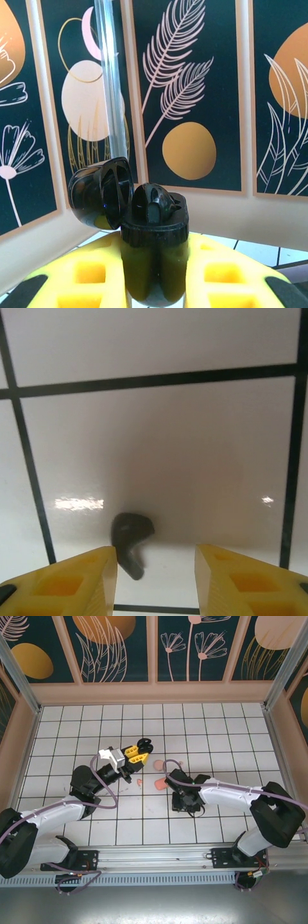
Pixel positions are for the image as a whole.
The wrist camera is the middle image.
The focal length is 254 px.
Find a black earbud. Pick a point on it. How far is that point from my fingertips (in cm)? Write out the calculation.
Where the fingertips would meet: at (155, 557), depth ~ 9.3 cm
Black earbud: at (131, 541), depth ~ 10.0 cm
Forward = object depth - fingertip depth = 10.0 - 9.3 = 0.7 cm
Right of the fingertips ~ -0.9 cm
Down from the fingertips ~ -0.4 cm
Distance = sqrt(forward**2 + right**2 + down**2) = sqrt(0.7**2 + (-0.9)**2 + (-0.4)**2) = 1.2 cm
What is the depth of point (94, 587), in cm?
6.3
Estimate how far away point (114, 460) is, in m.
0.097
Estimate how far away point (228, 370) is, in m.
0.082
